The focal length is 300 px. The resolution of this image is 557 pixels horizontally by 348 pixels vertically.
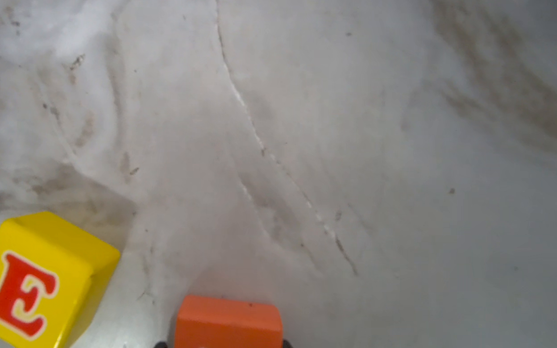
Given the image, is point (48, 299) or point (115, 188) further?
point (115, 188)

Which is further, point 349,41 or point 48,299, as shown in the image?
point 349,41

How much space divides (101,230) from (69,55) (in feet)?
0.177

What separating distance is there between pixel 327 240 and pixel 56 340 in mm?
83

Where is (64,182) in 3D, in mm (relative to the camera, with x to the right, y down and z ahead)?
(-70, 3, 87)

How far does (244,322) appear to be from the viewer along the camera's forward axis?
0.084m

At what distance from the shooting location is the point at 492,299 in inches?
4.23

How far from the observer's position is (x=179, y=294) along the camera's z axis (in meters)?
0.092

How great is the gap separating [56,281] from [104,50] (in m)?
0.067

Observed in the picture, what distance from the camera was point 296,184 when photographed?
9.8 centimetres

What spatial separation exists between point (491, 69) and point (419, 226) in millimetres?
50

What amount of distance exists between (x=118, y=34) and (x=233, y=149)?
0.050 meters

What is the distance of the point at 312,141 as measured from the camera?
9.9 cm

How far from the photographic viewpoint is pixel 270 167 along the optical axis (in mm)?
97

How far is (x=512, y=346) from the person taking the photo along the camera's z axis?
108 millimetres

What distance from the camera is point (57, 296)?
0.227 feet

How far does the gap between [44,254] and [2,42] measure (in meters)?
0.068

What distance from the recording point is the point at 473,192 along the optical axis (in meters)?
0.107

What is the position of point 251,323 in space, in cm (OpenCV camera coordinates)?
(-0.8, 4.0, 8.4)

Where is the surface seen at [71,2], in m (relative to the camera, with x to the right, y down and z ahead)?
(-0.067, -0.051, 0.088)

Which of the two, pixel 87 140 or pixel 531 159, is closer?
pixel 87 140
